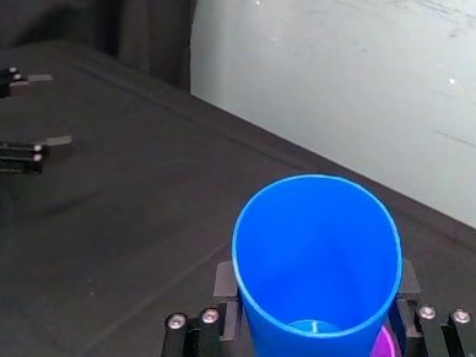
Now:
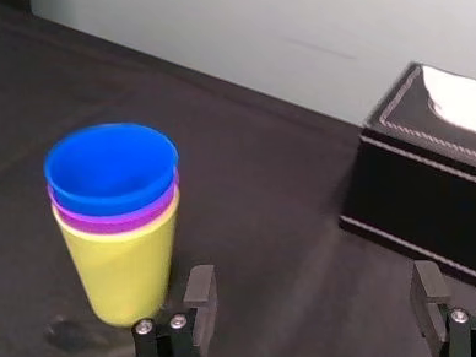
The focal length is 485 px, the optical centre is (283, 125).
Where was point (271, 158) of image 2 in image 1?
[441, 288]
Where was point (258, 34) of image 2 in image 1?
[402, 122]
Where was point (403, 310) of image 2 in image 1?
out of view
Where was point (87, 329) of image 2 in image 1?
out of view
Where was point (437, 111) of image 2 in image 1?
out of view
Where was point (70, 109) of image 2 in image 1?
hidden
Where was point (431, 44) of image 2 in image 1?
out of view
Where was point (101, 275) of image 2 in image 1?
out of view
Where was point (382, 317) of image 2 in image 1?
out of view
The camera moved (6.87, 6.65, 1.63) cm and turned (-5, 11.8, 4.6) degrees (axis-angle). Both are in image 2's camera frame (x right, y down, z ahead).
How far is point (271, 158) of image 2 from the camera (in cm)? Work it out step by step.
Match in image 1: (441, 288)
Lens distortion: small
Without the rotation = (441, 288) rotated by (5, -11.8, -4.6) degrees = (344, 228)
Shift in x = 344 - 271 = 73 px
Pixels from centre = 344 - 283 = 61 px
Depth = (focal length * move right - pixels from centre * move ahead) / shift = (485 * 6.87 - 61 * 1.63) / 73 = (3331.95 - 99.43) / 73 = 3232.52 / 73 = 44.3 cm
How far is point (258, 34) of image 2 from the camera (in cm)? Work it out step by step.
Match in image 1: (402, 122)
Lens distortion: small
Without the rotation = (402, 122) rotated by (5, -11.8, -4.6) degrees = (298, 75)
Shift in y = 75 - 34 = 41 px
Pixels from centre = 75 - 125 = -50 px
Depth = (focal length * move down - pixels from centre * move ahead) / shift = (485 * 6.65 - (-50) * 1.63) / 41 = (3225.25 - (-81.5)) / 41 = 3306.75 / 41 = 80.7 cm
